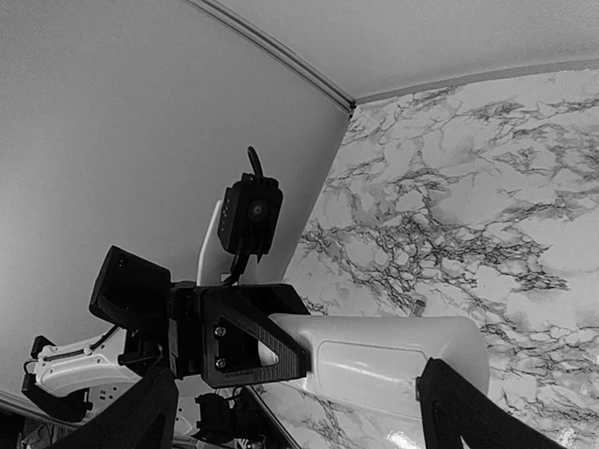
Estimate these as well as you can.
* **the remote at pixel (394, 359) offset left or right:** 0.04 meters right
